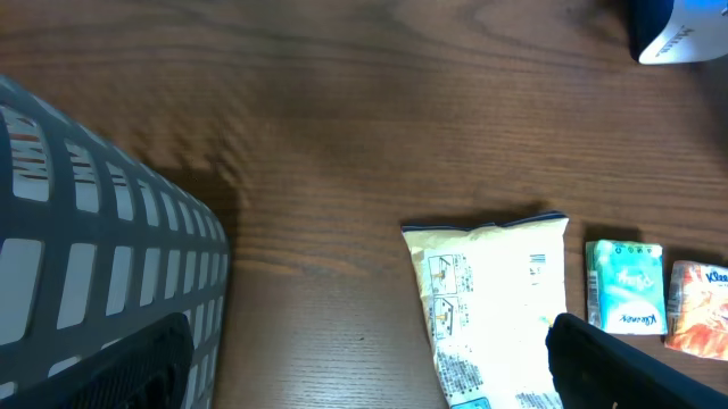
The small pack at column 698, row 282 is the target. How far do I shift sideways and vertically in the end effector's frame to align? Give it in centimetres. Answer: right: 27, then down: 11
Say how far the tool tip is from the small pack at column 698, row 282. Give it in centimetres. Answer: 34
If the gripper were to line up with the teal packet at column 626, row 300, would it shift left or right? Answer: right
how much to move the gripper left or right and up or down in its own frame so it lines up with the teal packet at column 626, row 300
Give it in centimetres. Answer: right: 21, then down: 12
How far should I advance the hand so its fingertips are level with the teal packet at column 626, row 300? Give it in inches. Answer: 6
